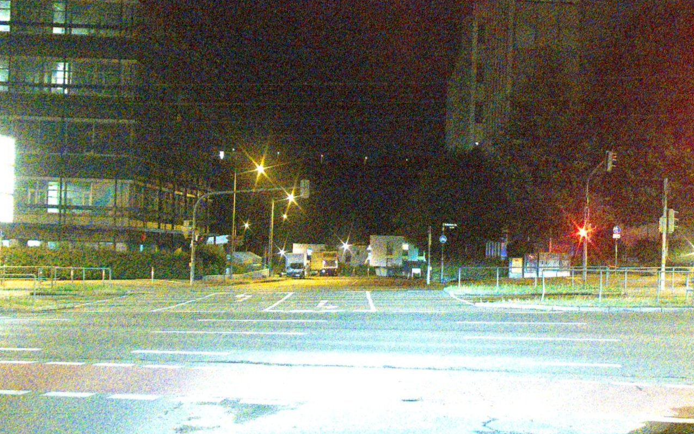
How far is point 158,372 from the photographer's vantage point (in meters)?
11.5

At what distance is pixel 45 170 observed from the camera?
61166mm

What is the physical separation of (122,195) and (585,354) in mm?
50160

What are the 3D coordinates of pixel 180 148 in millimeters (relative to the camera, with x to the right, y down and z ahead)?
(-13239, -5225, 72124)

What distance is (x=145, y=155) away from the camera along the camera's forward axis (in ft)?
201

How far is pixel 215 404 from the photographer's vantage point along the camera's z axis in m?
9.12

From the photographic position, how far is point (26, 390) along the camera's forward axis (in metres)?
9.82

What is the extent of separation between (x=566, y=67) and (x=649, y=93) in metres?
10.7

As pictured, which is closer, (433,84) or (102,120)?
(433,84)

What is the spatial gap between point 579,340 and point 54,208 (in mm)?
49919

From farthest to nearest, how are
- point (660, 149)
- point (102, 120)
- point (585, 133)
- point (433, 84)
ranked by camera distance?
point (102, 120) > point (585, 133) > point (660, 149) > point (433, 84)

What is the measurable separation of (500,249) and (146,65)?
92.1ft

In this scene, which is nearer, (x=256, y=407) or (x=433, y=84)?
(x=256, y=407)

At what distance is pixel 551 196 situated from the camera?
50.6 meters

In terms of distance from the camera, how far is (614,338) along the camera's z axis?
54.0 feet

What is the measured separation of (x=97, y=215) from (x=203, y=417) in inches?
2141

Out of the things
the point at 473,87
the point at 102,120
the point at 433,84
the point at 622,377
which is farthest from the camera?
the point at 473,87

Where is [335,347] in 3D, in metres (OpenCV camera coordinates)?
(-0.19, 2.09, 14.78)

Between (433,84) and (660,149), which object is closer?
(433,84)

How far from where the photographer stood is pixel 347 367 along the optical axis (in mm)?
12305

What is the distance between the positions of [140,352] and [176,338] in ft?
6.92

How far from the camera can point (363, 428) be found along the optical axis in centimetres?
794

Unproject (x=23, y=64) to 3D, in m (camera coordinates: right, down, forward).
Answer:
(-21.60, -9.71, 61.42)
